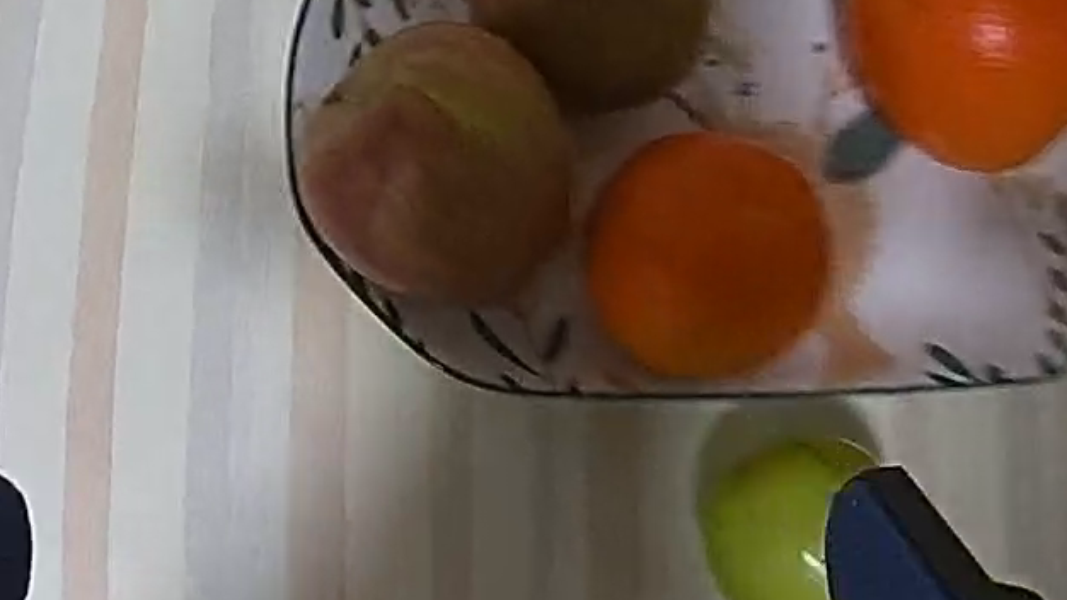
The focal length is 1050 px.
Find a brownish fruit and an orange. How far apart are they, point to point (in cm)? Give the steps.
Brownish fruit: at (438, 154), depth ≈ 22.3 cm
Orange: at (704, 246), depth ≈ 23.5 cm
Difference in the image plane ≈ 6.5 cm
Depth difference = 23.5 - 22.3 = 1.2 cm
Distance = sqrt(difference in the image plane^2 + depth difference^2) = sqrt(6.5^2 + 1.2^2) = 6.6 cm
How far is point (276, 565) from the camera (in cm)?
26.3
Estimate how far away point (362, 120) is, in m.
0.230
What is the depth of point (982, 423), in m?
0.283
